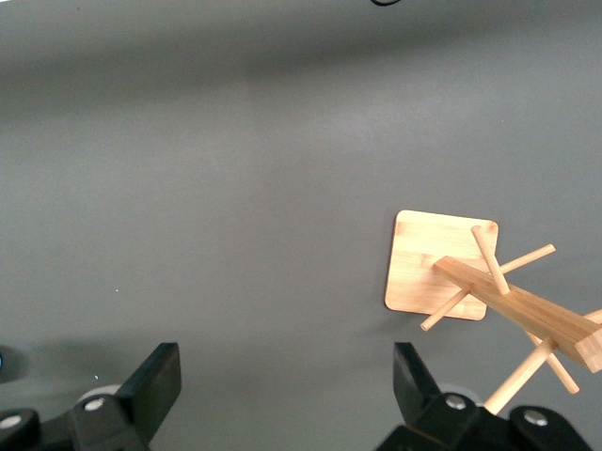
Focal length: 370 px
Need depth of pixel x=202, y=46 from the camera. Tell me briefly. Pixel x=202, y=46 appears at a camera distance of 22.8 inches.
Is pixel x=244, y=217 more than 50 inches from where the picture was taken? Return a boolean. false
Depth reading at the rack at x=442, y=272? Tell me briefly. Looking through the camera, the rack at x=442, y=272 is about 21.3 inches away.
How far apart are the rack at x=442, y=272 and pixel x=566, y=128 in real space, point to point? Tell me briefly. Measured in 3D, the distance from the rack at x=442, y=272 to pixel x=566, y=128 is 11.9 inches.
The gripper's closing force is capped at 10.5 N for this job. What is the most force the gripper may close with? The gripper may close with at most 10.5 N.
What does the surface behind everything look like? It is a plain, smooth grey surface.
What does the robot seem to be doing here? Approaching a wooden peg stand
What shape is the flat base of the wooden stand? It is a square with rounded corners.
